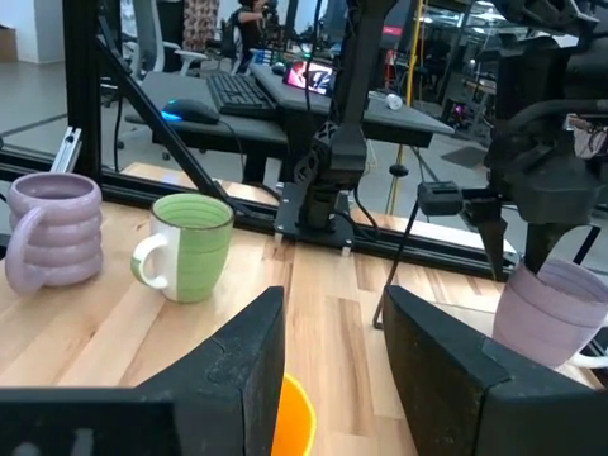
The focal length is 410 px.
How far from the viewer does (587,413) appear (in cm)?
4.1

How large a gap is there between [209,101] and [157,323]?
774mm

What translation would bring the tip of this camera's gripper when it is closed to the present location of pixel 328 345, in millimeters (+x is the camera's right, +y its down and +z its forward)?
(18, 113, 350)

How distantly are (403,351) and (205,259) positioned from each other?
0.371 metres

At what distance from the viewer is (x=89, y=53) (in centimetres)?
55.0

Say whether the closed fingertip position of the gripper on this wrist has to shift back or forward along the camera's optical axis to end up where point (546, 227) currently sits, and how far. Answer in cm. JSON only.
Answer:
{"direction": "forward", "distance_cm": 25.3}

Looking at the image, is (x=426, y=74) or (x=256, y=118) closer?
(x=256, y=118)

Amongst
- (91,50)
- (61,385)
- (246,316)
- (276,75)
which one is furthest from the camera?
(276,75)

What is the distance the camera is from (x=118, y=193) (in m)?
0.645

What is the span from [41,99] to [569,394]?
4.680 m

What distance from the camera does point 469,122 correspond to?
504.8 cm

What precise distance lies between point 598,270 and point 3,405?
3570mm

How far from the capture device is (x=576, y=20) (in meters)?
0.304

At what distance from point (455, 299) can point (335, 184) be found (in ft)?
0.802

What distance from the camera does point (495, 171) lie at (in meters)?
0.366

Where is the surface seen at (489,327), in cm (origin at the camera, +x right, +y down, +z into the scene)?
(25.0, 13.4, 55.0)

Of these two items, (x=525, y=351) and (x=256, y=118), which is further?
(x=256, y=118)

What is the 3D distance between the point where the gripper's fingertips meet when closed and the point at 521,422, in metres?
0.061

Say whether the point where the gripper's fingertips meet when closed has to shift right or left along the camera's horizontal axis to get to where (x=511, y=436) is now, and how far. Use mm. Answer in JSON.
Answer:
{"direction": "right", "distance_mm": 18}

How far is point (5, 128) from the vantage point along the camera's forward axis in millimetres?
3018

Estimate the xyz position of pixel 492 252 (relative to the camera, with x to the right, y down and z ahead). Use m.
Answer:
(0.178, 0.023, 0.389)

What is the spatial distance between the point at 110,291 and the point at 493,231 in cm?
40.8

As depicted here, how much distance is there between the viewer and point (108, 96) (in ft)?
2.031

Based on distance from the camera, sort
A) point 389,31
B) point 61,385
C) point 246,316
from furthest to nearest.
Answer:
1. point 389,31
2. point 61,385
3. point 246,316

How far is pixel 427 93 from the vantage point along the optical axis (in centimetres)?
507.7

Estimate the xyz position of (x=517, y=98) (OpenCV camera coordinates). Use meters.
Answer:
(0.175, -0.107, 0.336)
